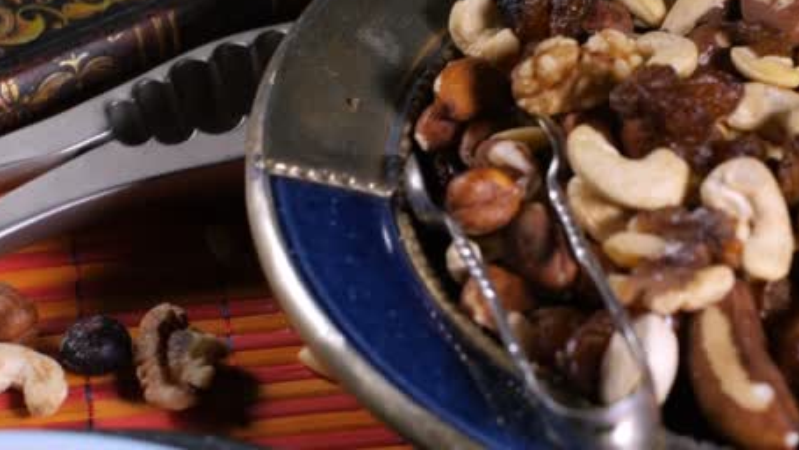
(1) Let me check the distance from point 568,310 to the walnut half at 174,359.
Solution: approx. 4.5 inches
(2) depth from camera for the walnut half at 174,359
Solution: approx. 20.1 inches
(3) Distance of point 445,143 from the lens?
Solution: approx. 19.3 inches
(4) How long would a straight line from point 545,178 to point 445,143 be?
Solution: approx. 1.4 inches
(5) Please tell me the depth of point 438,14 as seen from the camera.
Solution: approx. 20.5 inches
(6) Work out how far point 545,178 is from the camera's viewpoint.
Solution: approx. 18.3 inches
